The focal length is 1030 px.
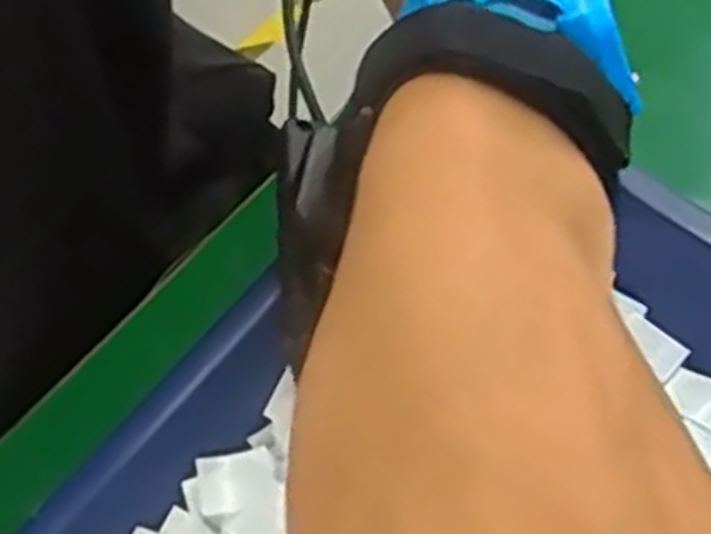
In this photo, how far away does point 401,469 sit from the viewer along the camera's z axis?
155 mm

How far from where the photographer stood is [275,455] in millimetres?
281

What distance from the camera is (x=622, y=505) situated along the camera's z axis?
0.502 feet

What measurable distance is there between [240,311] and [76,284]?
81mm

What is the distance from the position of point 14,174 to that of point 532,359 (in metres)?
0.179

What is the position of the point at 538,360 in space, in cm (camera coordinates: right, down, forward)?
(3.0, 1.5, 16.7)

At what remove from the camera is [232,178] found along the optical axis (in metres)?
0.420

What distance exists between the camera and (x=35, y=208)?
30.4 cm

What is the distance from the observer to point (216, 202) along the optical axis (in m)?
0.408

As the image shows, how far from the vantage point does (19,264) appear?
31.4 centimetres

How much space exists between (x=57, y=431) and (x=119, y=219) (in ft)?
0.229

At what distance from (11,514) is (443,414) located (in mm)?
204

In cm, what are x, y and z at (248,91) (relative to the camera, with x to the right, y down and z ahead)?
(-4.7, -7.8, 45.2)

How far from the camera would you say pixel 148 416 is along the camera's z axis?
266mm

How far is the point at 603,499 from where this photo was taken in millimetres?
152

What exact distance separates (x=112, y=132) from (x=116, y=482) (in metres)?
0.105

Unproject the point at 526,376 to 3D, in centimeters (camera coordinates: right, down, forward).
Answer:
(2.7, 1.7, 16.3)
